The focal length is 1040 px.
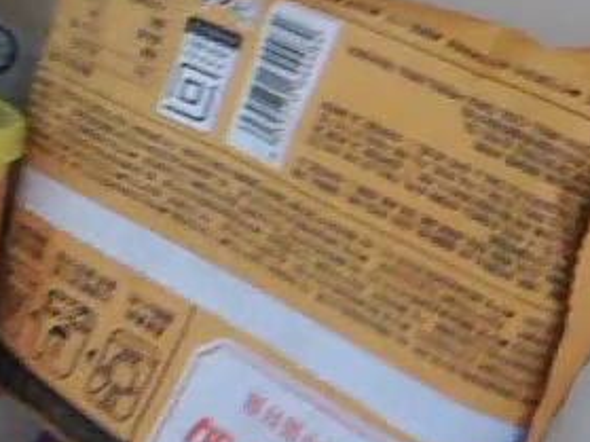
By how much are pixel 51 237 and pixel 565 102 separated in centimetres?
14.8

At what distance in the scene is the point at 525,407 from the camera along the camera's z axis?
226mm

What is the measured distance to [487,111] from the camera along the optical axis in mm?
234

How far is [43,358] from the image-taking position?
0.293m

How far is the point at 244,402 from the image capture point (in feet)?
0.831

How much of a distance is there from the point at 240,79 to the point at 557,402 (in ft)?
0.367

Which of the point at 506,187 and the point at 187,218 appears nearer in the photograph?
the point at 506,187

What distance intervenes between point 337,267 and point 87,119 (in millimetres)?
90

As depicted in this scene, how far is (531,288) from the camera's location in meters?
0.226

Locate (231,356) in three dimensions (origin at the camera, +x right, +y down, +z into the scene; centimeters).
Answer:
(-1.6, 3.3, 25.7)

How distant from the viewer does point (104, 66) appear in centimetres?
29.4

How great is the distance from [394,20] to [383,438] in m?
0.099

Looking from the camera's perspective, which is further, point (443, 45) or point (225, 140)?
point (225, 140)

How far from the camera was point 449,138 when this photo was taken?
23.8 cm

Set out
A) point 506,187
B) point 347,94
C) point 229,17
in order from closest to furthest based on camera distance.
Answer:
1. point 506,187
2. point 347,94
3. point 229,17

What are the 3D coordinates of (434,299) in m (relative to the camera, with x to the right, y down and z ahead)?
(0.031, 0.018, 0.233)

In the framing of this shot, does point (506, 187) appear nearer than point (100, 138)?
Yes

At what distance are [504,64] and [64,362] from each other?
142mm

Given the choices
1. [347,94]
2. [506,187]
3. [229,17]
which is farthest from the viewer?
[229,17]

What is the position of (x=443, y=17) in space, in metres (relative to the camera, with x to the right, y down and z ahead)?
(0.035, -0.048, 0.249)

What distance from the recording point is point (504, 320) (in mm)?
227

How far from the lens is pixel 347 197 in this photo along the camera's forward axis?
247 millimetres
